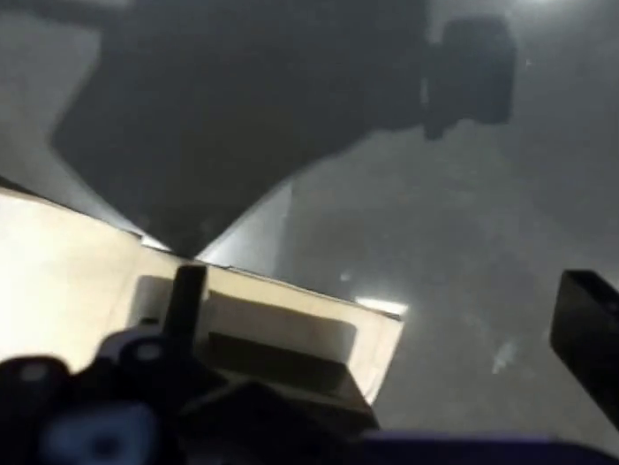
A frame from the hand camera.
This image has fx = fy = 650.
Input: Give me the range from the camera to the spot at pixel (x=287, y=80). Measure in inches.
Output: roughly 10.3 inches
Input: Determine the additional camera distance of the spot at pixel (x=594, y=437) over the spot at pixel (x=159, y=128). Measure in inches.
Output: roughly 2.9 inches
Input: Depth to the spot at pixel (x=284, y=53), please. Measure in inches.
Output: roughly 10.2 inches
Input: How far are the spot at pixel (x=290, y=211) and the spot at pixel (x=136, y=278) from each other in inches?
Output: roughly 2.8 inches
Input: What's the depth to the spot at pixel (x=290, y=211) in inches?
Output: roughly 10.8 inches
Input: Where along the depth axis is the spot at pixel (x=516, y=129), counting from the camera in inches?
Output: roughly 11.1 inches
Input: Are the camera and the spot at pixel (x=136, y=278) separated by more than 8 inches? Write 1 for yes and 0 for no.
Output: 1
